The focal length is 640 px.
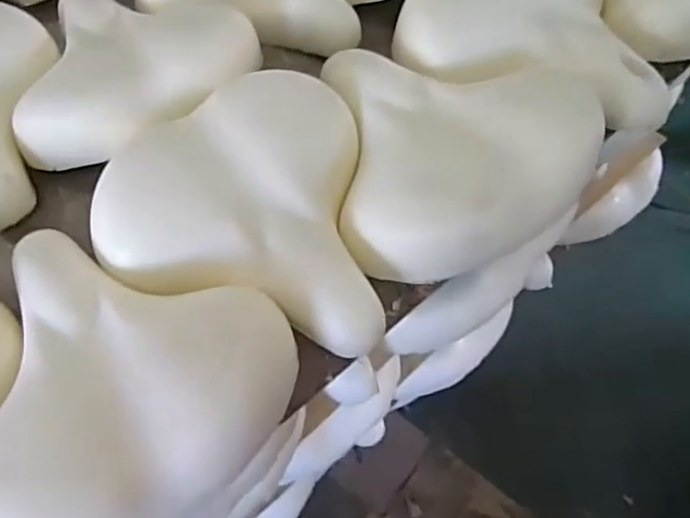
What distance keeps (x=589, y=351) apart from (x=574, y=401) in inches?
3.95

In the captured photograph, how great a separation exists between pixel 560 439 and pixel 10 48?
116.2 centimetres

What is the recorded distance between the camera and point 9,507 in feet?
1.271

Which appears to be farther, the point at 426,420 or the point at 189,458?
the point at 426,420

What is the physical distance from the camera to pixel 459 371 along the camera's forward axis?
0.879 m

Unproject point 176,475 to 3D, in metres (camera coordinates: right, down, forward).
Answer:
(-0.105, 0.133, 0.397)

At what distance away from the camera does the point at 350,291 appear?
490mm

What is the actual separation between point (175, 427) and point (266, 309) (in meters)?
0.107

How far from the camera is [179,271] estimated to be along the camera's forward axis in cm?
47.9

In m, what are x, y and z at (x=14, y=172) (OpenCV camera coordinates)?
(-0.290, -0.075, 0.525)

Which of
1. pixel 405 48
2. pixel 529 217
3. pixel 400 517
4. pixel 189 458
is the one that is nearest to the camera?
pixel 189 458

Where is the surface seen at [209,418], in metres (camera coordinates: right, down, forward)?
(-0.088, 0.102, 0.415)

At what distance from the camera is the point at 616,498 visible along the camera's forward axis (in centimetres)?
127.3

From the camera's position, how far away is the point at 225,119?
518 millimetres

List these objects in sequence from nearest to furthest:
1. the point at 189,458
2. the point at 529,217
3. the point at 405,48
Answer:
the point at 189,458, the point at 529,217, the point at 405,48

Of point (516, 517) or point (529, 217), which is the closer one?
point (529, 217)

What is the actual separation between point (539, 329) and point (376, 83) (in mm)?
863

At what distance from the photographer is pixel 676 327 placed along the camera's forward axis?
1177 mm

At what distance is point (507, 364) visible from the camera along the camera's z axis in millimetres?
1342

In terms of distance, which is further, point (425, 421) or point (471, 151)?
point (425, 421)

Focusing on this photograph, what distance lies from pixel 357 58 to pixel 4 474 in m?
0.450

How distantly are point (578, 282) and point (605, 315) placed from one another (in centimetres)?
7.2

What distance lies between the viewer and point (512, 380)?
4.393 ft
